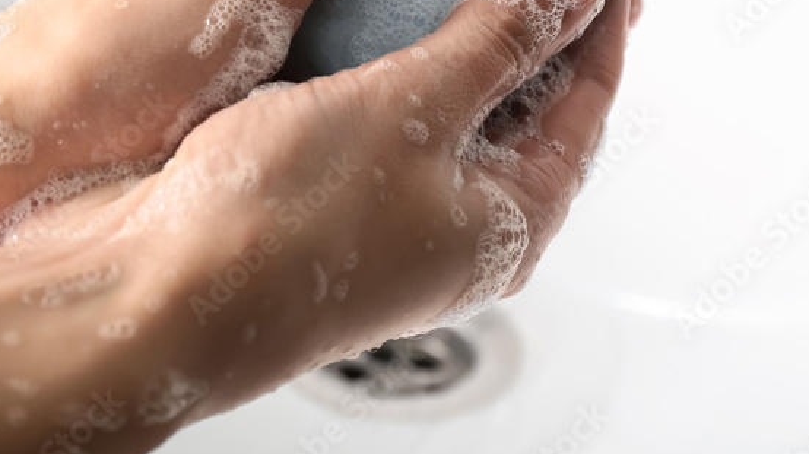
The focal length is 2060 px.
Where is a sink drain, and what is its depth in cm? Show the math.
Position in the image: (425, 371)
Edge pixels: (308, 394), (519, 354)
Apparent span = √((519 - 308)² + (394 - 354)²) = 215 px
Actual span ≈ 6.0 cm
Distance = focal length × actual span / apparent span = 2060 × 6.0 / 215 = 57.5 cm
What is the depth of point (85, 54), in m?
0.46
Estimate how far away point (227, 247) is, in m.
0.40
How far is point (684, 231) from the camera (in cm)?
57.6
